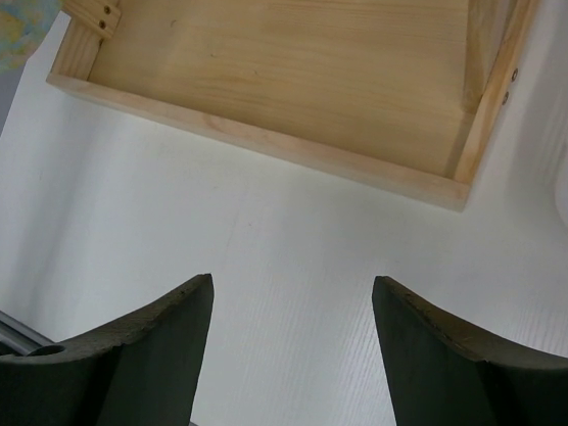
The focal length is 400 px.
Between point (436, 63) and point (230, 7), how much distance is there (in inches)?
10.71

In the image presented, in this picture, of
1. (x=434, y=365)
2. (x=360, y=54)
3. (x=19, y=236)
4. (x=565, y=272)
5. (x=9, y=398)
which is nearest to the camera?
(x=9, y=398)

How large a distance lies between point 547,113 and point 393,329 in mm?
353

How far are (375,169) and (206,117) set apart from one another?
19.4 cm

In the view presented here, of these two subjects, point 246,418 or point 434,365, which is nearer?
point 434,365

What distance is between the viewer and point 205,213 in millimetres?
488

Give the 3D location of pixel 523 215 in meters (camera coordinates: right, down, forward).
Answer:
(0.215, 0.002, 0.369)

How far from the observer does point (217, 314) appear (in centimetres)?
46.2

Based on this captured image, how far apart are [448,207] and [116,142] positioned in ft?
1.436

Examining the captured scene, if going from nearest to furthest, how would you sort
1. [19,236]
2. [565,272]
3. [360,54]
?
[565,272]
[360,54]
[19,236]

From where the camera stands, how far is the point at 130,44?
0.585 m

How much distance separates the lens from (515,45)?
1.155 feet

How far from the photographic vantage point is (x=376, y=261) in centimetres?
40.7

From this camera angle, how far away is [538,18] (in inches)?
15.50

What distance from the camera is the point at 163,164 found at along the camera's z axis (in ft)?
1.731

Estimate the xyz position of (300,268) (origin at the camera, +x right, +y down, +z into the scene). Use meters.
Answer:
(0.014, 0.058, 0.433)

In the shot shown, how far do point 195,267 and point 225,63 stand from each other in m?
0.254

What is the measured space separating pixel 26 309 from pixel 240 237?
371mm

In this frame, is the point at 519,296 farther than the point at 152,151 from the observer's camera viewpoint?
No

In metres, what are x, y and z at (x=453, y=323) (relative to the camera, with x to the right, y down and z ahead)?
(0.040, 0.026, 0.097)

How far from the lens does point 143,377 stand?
84 mm

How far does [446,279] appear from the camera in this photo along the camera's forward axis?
38.3cm

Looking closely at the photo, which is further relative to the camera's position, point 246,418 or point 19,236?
point 19,236
